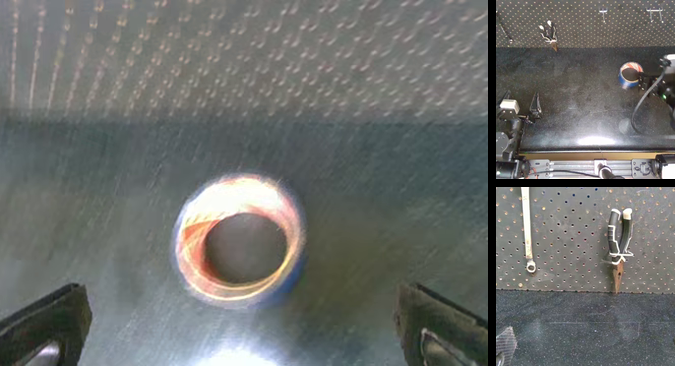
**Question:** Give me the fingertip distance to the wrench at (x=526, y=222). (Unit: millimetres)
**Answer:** 263 mm

